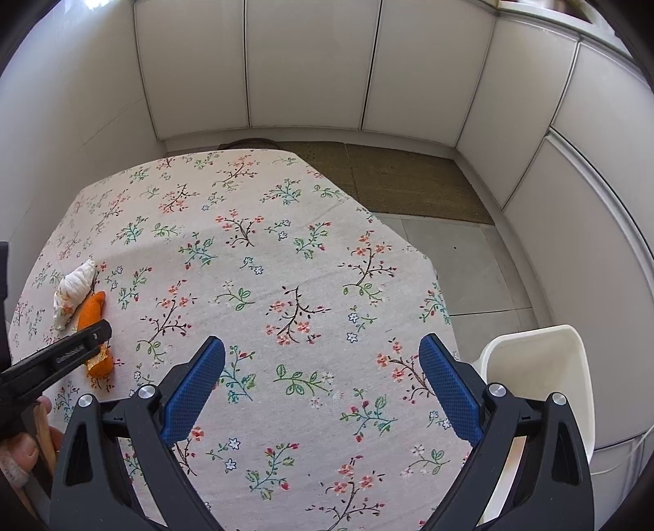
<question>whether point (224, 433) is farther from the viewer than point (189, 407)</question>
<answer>yep</answer>
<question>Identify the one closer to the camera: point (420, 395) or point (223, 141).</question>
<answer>point (420, 395)</answer>
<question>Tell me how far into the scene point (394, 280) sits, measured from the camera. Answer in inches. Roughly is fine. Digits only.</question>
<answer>9</answer>
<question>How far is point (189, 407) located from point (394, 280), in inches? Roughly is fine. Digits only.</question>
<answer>8</answer>
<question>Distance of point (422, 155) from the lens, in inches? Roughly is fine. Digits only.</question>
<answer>35</answer>
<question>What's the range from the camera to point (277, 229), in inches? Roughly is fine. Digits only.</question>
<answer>10</answer>
